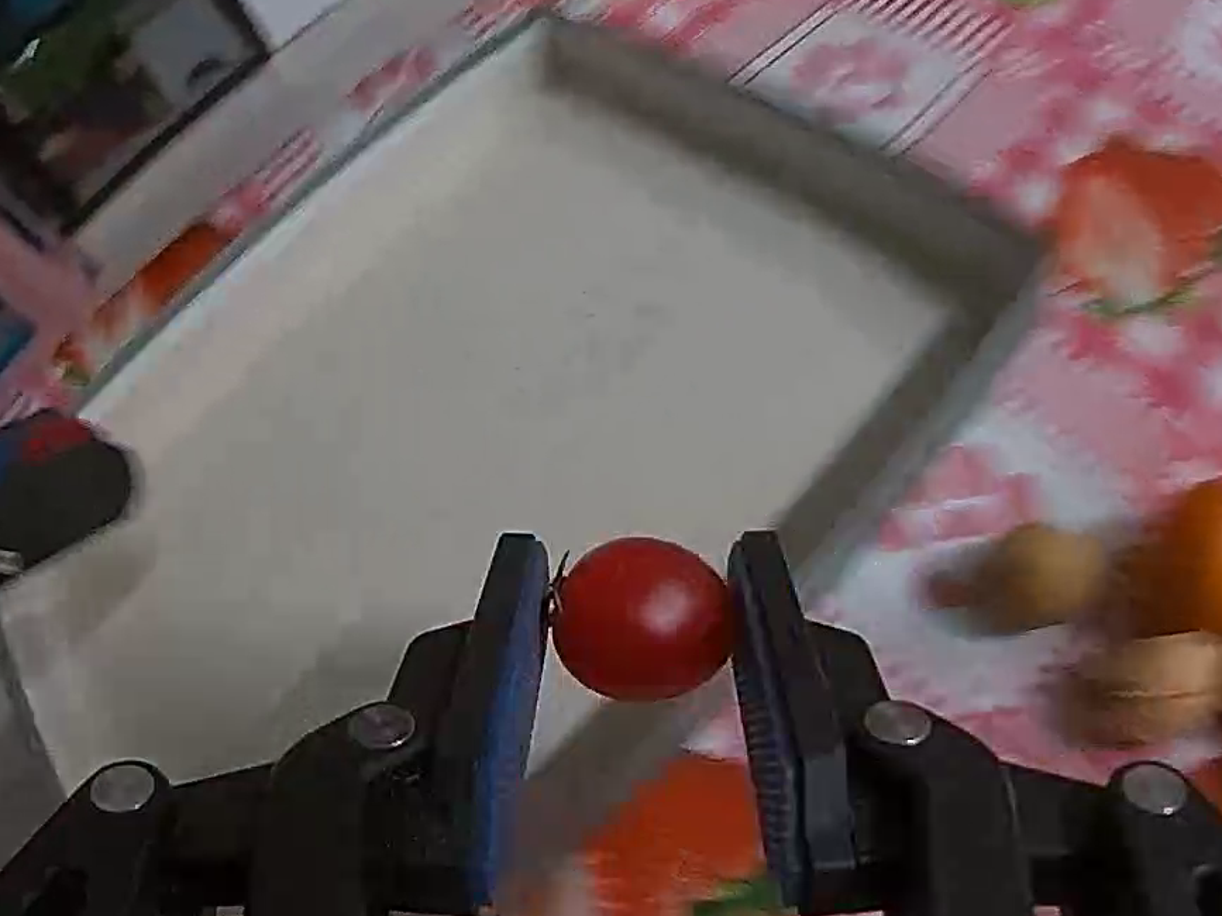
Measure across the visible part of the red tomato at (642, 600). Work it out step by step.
Real size ≈ 2.2 cm
Opposite edges: (642, 537), (642, 701)
Apparent size = 701 − 537 = 164 px
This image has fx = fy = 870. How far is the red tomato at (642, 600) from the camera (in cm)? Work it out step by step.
Depth = focal length × real size / apparent size = 870 × 2.2 / 164 = 11.7 cm
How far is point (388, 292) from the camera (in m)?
0.289
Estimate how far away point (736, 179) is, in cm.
28.2
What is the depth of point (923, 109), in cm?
28.9
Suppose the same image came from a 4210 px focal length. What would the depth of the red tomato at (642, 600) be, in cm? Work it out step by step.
Depth = focal length × real size / apparent size = 4210 × 2.2 / 164 = 56.5 cm
